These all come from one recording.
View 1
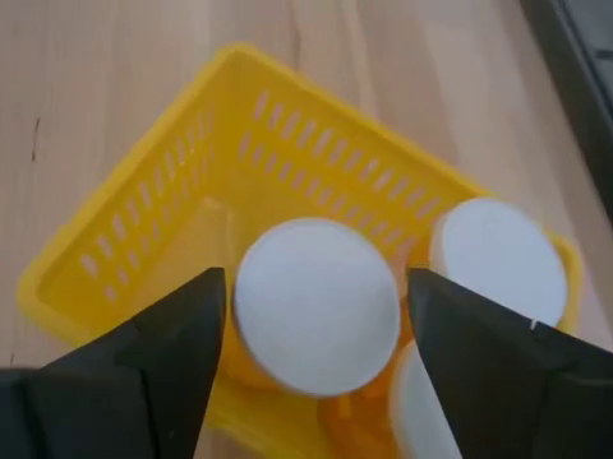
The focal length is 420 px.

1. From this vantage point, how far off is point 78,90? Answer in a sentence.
Point 78,90 has a depth from the camera of 17.7cm.
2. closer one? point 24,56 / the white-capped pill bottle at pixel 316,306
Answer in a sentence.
Of point 24,56 and the white-capped pill bottle at pixel 316,306, the lower depth value goes to the white-capped pill bottle at pixel 316,306.
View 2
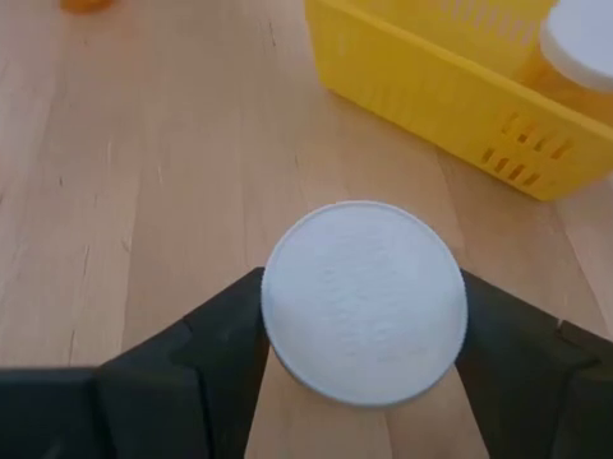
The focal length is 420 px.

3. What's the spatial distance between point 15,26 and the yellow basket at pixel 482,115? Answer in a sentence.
The real-world distance between point 15,26 and the yellow basket at pixel 482,115 is approximately 25.4cm.
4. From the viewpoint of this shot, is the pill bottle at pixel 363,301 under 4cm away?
no
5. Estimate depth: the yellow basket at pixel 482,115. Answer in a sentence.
The yellow basket at pixel 482,115 has a depth from the camera of 16.1cm.
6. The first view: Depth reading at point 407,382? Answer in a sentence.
Point 407,382 lies at roughly 10.6cm from the camera.
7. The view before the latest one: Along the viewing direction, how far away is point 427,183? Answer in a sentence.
Point 427,183 appears at a camera distance of 15.8cm.
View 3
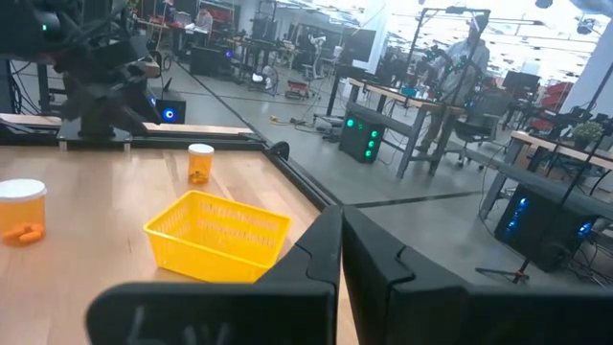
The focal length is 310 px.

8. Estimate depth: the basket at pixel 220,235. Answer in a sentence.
In this image, the depth of the basket at pixel 220,235 is roughly 44.0cm.
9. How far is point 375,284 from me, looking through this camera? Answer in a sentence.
The camera is separated from point 375,284 by 6.8cm.
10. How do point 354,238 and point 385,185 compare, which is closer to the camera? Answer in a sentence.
Point 354,238 and point 385,185 differ in depth, and the closer of them is point 354,238.
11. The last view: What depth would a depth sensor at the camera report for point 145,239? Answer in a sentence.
Looking through the camera, point 145,239 is about 41.1cm away.
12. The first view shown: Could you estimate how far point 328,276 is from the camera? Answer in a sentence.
The distance from the camera to point 328,276 is 10.6cm.
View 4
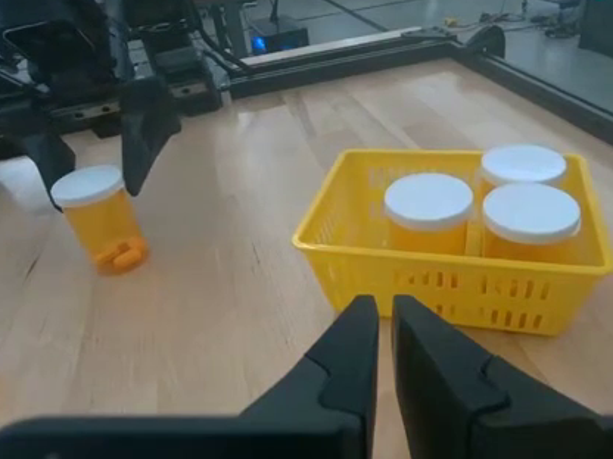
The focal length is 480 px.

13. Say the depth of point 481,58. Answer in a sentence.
The camera sees point 481,58 at a depth of 58.9cm.
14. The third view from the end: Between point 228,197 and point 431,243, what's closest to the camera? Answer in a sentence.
Checking point 228,197 against point 431,243, the one with less depth is point 431,243.
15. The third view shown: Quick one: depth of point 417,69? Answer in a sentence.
The distance from the camera to point 417,69 comes out to 321.6cm.
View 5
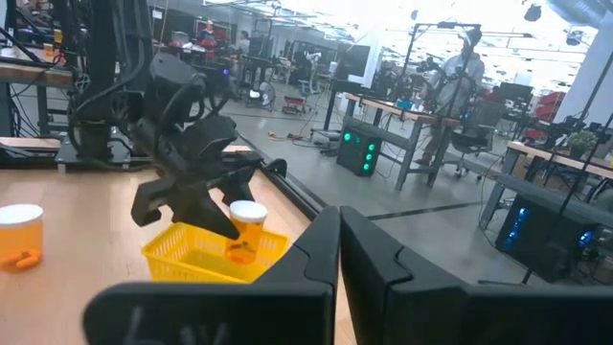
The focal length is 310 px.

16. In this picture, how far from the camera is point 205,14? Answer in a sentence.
From the viewpoint of this photo, point 205,14 is 433.8cm away.
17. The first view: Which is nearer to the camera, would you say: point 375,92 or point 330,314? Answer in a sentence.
For point 375,92 versus point 330,314, closer to the camera is point 330,314.
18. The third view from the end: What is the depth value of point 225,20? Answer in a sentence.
Measured from the camera, point 225,20 is 434.7cm away.
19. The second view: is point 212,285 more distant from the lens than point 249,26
no
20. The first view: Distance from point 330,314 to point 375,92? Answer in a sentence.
The estimated distance from point 330,314 to point 375,92 is 17.4cm.
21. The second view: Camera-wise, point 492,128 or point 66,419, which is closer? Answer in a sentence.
From the camera's viewpoint, the closer of point 492,128 and point 66,419 is point 66,419.
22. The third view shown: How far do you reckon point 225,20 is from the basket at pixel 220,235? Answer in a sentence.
The real-world distance between point 225,20 and the basket at pixel 220,235 is approximately 460.7cm.
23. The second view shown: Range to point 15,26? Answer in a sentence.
The depth of point 15,26 is 23.2cm.
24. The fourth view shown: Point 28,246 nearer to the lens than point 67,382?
no
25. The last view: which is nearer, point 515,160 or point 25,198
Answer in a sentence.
Between point 515,160 and point 25,198, the lens is nearest to point 25,198.
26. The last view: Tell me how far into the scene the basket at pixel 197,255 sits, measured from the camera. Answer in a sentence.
The image puts the basket at pixel 197,255 at a depth of 43.8cm.
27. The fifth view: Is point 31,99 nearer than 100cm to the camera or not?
no
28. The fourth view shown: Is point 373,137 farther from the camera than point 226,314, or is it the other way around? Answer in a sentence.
Of point 373,137 and point 226,314, the one farther from the camera is point 373,137.
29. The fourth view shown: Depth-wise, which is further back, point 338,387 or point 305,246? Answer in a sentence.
For point 338,387 versus point 305,246, the deeper object is point 305,246.
